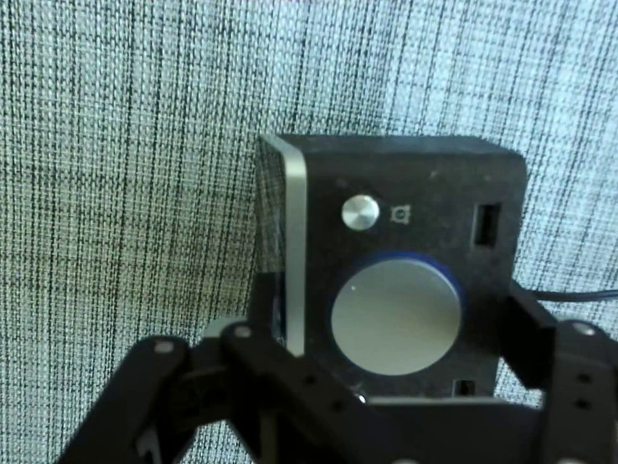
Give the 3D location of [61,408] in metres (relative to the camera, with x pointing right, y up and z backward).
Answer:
(-0.121, -0.086, -0.226)

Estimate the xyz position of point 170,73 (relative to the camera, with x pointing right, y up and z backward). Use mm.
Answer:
(-55, 62, -185)

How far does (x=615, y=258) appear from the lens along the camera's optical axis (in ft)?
0.732

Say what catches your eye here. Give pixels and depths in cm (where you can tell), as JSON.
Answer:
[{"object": "round silver top disc", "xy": [397, 316], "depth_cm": 14.3}, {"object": "thin dark cord", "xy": [608, 296]}, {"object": "clock", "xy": [414, 170], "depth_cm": 13.4}]

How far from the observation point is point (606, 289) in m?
0.228

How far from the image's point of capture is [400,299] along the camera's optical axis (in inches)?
5.59

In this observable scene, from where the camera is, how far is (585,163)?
8.25 inches

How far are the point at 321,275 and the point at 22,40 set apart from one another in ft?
0.480

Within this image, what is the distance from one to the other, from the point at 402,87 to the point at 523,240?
3.50 inches

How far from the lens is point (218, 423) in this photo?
0.237 meters

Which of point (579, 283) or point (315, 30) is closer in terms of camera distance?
point (315, 30)

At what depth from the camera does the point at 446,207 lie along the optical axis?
13.8cm

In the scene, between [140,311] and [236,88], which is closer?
[236,88]

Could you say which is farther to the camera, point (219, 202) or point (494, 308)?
point (219, 202)

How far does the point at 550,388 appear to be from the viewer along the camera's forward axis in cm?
9.2

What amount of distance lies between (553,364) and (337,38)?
142mm

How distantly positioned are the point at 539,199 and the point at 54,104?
208mm

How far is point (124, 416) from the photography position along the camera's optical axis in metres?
0.087
